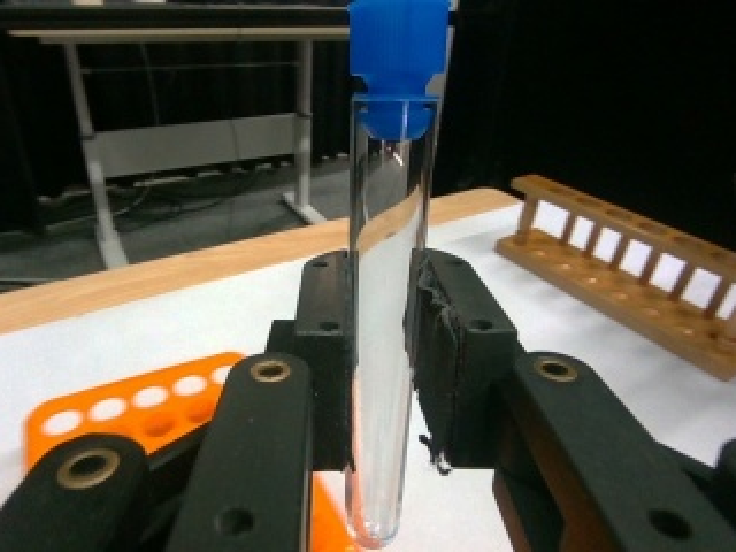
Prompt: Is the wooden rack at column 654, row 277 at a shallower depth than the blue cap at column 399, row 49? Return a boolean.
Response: false

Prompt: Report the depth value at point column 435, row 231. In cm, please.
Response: I'd say 59.5 cm.

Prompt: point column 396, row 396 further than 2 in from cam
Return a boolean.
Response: true

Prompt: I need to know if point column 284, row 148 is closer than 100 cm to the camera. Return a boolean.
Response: false

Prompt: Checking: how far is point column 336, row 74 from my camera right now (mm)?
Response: Roughly 2363 mm from the viewpoint.

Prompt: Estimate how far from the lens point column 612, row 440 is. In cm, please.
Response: The depth is 5.9 cm.

